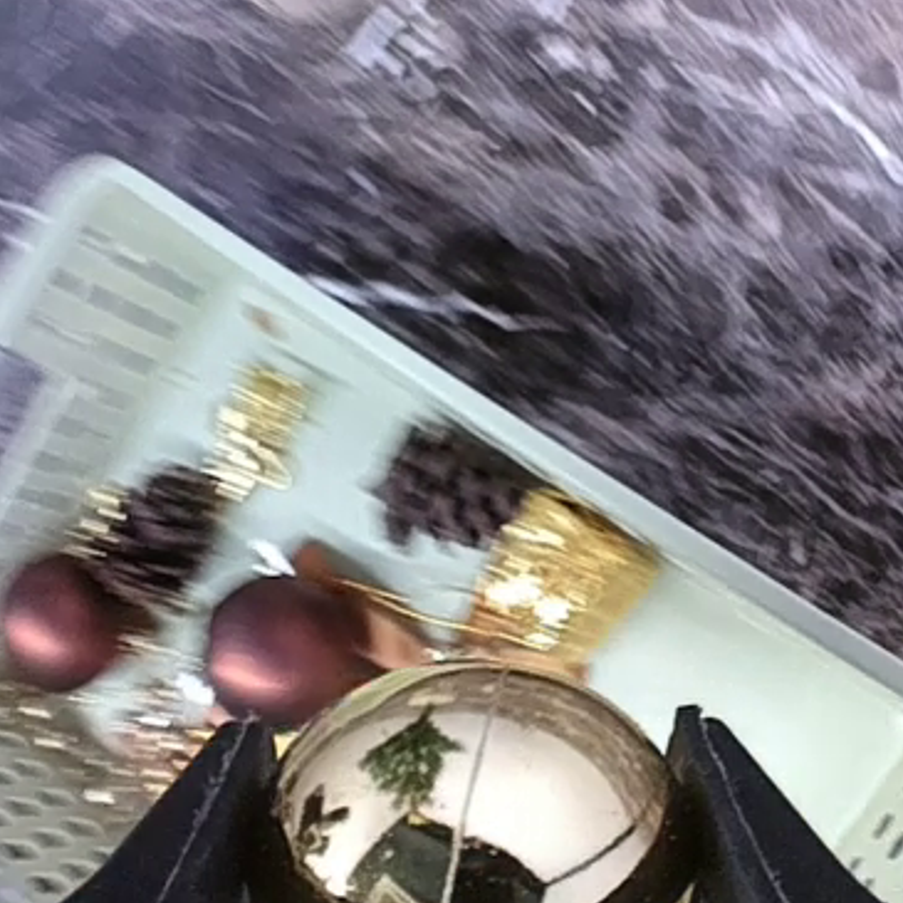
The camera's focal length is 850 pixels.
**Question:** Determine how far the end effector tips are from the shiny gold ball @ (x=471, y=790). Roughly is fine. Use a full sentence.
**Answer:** From the fingertips, the distance to the shiny gold ball @ (x=471, y=790) comes to 0.03 m.

